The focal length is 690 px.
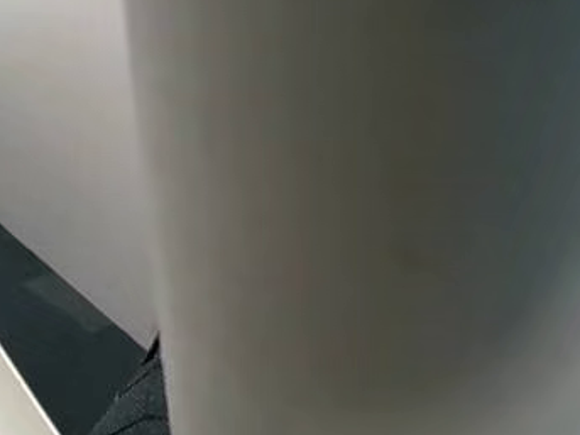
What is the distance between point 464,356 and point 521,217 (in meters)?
0.010

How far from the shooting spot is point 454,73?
0.037 meters

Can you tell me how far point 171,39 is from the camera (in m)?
0.043

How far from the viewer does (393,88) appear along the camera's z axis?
0.122 ft

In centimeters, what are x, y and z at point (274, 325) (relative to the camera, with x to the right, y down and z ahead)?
(-0.1, 0.7, 4.6)

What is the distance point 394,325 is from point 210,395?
16 millimetres

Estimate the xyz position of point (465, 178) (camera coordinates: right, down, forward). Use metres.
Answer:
(0.010, -0.002, 0.039)

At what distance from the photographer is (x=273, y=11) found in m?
0.038

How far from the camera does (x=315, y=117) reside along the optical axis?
3.9 cm

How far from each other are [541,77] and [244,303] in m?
0.023

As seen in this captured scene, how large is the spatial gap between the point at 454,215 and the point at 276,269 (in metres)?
0.012

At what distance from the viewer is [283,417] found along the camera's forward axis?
4.8cm

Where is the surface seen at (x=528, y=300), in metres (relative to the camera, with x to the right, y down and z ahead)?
(0.015, 0.005, 0.042)

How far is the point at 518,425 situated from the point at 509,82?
0.024 meters

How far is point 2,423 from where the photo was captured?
0.974 feet

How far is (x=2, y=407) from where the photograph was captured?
0.301 meters

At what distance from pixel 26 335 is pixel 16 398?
0.401ft

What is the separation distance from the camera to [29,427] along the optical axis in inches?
11.53
